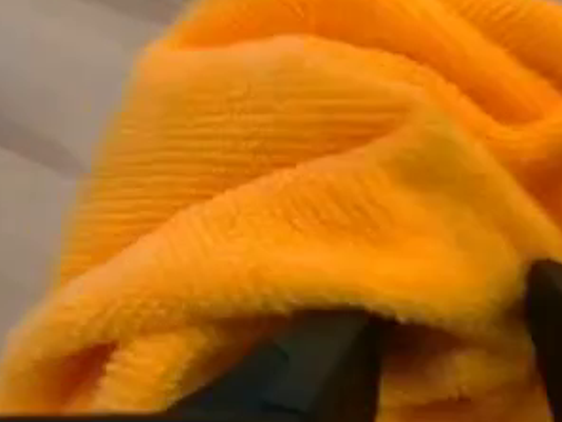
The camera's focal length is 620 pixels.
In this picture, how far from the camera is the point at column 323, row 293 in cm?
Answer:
8.4 cm
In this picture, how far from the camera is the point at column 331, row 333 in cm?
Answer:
7.6 cm
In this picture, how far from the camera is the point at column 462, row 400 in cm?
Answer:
10.2 cm
